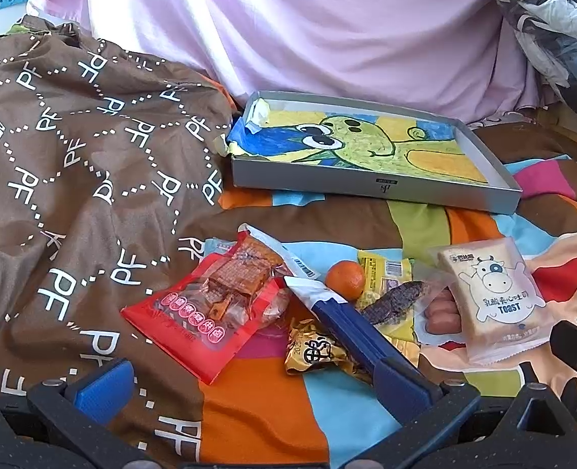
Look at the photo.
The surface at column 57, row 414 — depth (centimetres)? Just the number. 6.9
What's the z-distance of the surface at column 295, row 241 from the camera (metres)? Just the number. 0.361
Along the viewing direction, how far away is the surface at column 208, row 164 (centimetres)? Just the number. 39.8
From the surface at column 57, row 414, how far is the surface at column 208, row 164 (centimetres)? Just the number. 35.1
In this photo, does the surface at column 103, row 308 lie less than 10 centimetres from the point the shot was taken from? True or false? false
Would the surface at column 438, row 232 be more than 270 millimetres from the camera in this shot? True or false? true
